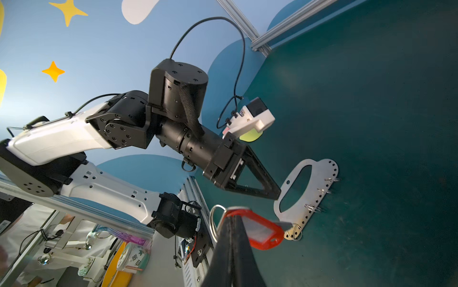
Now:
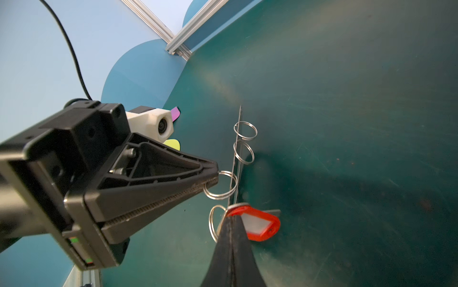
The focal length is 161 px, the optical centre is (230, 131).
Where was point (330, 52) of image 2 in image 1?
[408, 74]
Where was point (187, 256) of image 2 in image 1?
hidden
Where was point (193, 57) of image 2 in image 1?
[272, 54]
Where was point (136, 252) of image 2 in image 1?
hidden
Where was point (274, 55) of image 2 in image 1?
[356, 67]
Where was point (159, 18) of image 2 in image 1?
[250, 21]
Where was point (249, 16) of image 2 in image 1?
[337, 23]
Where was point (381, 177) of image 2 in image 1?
[418, 164]
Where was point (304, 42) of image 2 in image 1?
[386, 61]
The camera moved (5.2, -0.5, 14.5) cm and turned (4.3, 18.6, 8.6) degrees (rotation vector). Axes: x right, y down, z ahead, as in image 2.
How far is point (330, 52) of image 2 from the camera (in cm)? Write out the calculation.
In image 1: (408, 74)
Lens distortion: small, but non-square pixels can throw off triangulation
Depth ≈ 20.6 cm
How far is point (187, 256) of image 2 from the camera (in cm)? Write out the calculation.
In image 1: hidden, so can't triangulate
Depth ≈ 20.9 cm
